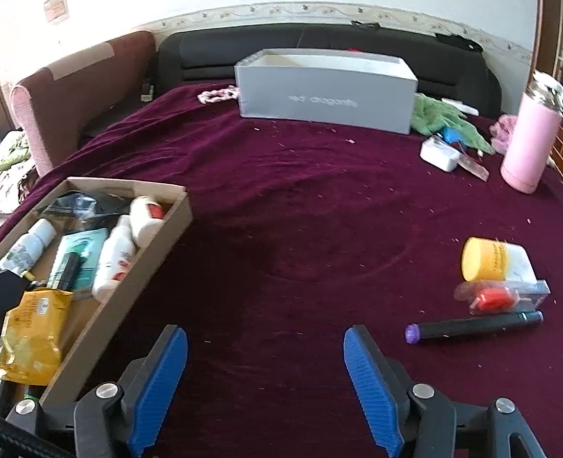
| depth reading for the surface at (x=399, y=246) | 270mm. |
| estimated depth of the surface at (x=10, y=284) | 189mm. |
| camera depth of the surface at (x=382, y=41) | 1191mm. |
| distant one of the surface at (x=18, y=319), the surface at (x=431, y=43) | The surface at (x=431, y=43). |
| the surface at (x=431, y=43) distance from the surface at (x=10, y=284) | 1682mm. |
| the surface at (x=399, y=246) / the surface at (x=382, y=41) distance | 1360mm. |
